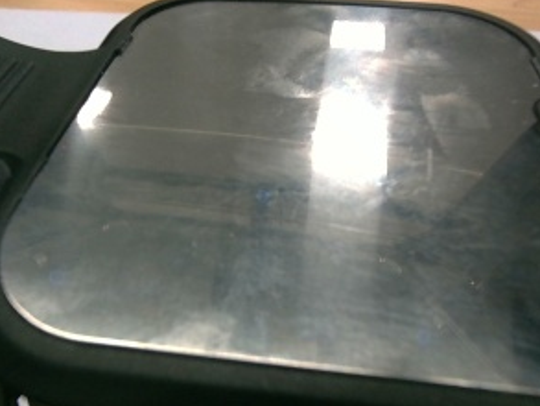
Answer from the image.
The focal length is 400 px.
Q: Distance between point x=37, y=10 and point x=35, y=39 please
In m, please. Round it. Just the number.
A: 0.04
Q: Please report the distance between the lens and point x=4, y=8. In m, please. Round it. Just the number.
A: 0.27
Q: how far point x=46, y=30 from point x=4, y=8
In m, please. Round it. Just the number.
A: 0.05
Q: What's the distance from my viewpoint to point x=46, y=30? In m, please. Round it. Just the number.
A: 0.25
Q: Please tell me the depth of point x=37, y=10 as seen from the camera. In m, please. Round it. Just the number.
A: 0.27
